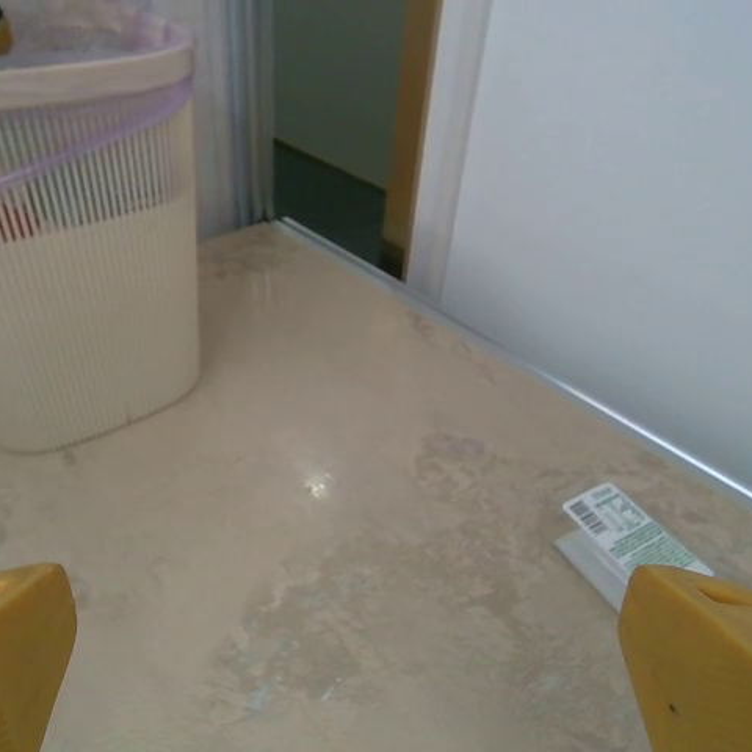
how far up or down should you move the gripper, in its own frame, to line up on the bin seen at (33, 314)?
8.6 cm down
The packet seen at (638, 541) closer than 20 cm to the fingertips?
nope
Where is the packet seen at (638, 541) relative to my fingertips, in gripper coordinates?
20.3 cm right; 22.6 cm down; 26.4 cm forward
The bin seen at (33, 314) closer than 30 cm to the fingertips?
nope
